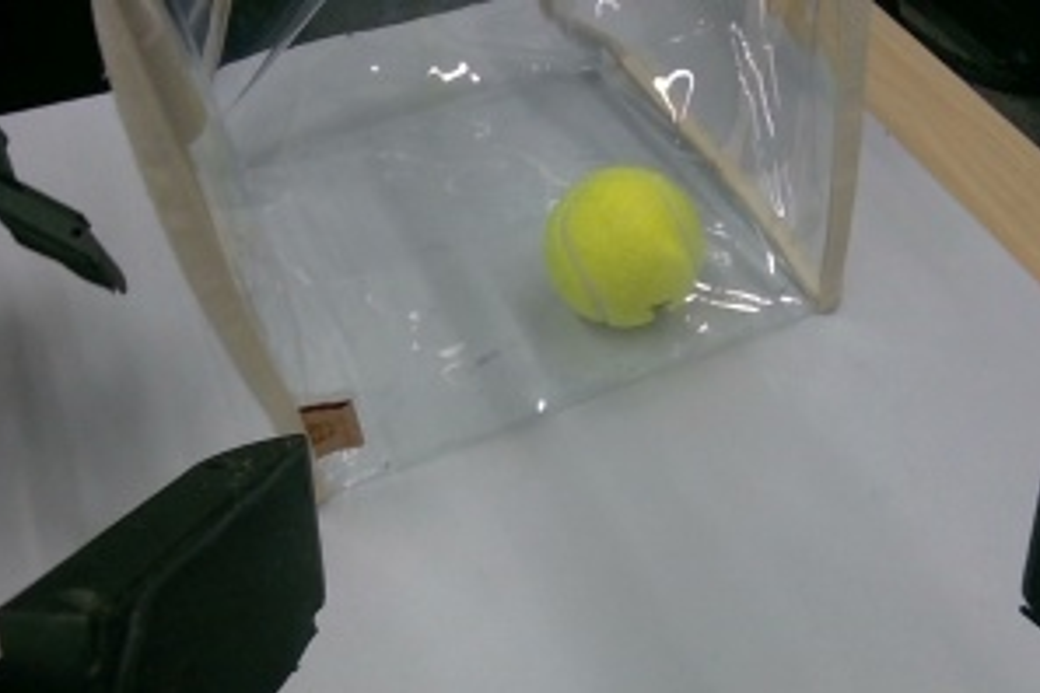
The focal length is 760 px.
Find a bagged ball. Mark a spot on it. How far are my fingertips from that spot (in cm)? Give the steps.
Where the fingertips would meet: pixel (668, 463), depth ≈ 11.2 cm
Bagged ball: pixel (621, 246), depth ≈ 29.7 cm
Forward = object depth - fingertip depth = 29.7 - 11.2 = 18.5 cm
Right of the fingertips ≈ -0.4 cm
Down from the fingertips ≈ -7.4 cm
Straight-line distance = sqrt(forward^2 + right^2 + down^2) = sqrt(18.5^2 + (-0.4)^2 + (-7.4)^2) = 19.9 cm
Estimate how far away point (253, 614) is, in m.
0.07
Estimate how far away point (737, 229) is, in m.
0.38
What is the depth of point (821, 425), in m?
0.32
